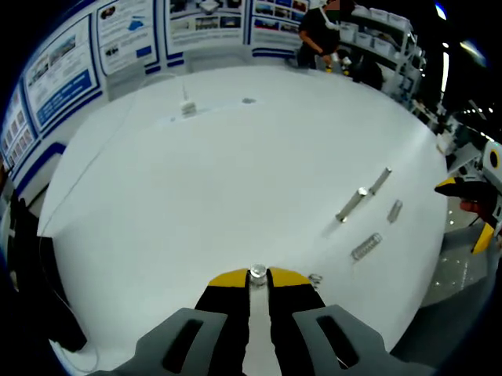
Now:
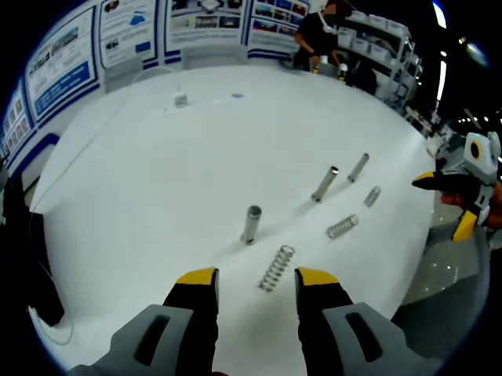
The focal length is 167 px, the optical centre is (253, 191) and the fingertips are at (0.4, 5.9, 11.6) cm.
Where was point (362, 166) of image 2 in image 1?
[384, 180]
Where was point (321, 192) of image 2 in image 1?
[346, 212]
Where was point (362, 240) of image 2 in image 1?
[384, 258]
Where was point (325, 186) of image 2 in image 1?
[351, 206]
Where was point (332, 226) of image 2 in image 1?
[357, 247]
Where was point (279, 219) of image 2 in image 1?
[305, 243]
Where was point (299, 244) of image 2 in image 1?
[325, 269]
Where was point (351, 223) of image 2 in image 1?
[374, 242]
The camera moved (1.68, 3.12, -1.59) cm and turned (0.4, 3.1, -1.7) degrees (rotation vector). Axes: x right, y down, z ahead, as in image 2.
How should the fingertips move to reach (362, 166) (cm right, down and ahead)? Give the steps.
Match in image 1: (384, 180)
Lens distortion: too large to triangulate
Depth by eye: about 23.1 cm
Right of the camera: about 18.1 cm
Down from the camera: about -4.2 cm
Offset = (right, down, depth) - fingertips = (18.1, -4.2, 23.1) - (0.4, 5.9, 11.6) = (17.7, -10.1, 11.5) cm
Is that point where the fingertips would close? no
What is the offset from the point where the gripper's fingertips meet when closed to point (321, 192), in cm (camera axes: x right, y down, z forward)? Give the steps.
Match in image 1: (346, 212)
Lens distortion: too large to triangulate
Depth by eye: about 20.7 cm
Right of the camera: about 9.0 cm
Down from the camera: about 0.1 cm
Offset = (right, down, depth) - fingertips = (9.0, 0.1, 20.7) - (0.4, 5.9, 11.6) = (8.6, -5.8, 9.1) cm
Is that point where the fingertips would close? no
